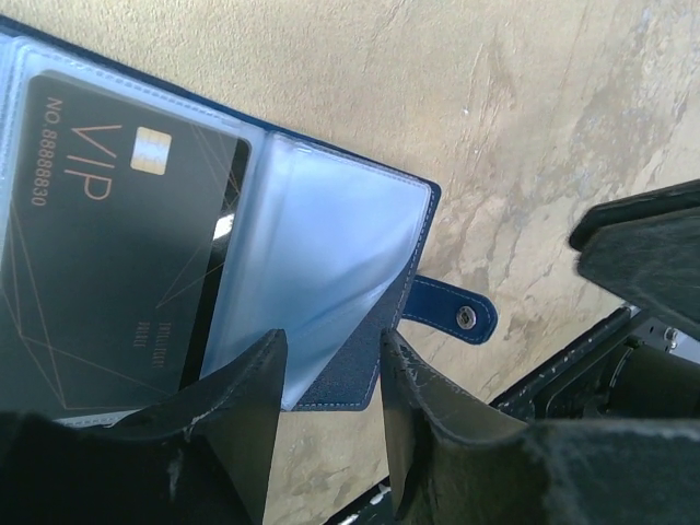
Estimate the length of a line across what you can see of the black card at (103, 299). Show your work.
True size: about 8.6 cm
Opposite edges: (82, 415), (141, 104)
Apparent size = sqrt((141 - 82)^2 + (415 - 104)^2) = 317 px
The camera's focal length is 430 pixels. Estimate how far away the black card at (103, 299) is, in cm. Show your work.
Distance = focal length * true size / apparent size = 430 * 8.6 / 317 = 11.7 cm
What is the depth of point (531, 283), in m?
0.259
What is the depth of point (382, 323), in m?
0.162
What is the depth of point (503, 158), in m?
0.213
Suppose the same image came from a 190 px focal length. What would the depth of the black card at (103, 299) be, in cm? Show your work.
Distance = focal length * true size / apparent size = 190 * 8.6 / 317 = 5.2 cm
